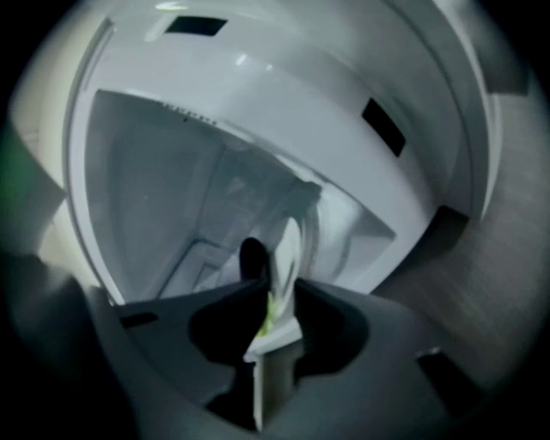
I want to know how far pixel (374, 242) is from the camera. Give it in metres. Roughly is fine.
~0.07 metres

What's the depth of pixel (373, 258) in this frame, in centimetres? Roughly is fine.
~7 centimetres

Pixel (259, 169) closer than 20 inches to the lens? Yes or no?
yes

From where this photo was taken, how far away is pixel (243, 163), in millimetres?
~260 millimetres

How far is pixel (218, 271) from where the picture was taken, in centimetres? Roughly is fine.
~30 centimetres

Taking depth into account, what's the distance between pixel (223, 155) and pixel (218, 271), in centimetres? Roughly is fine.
~28 centimetres

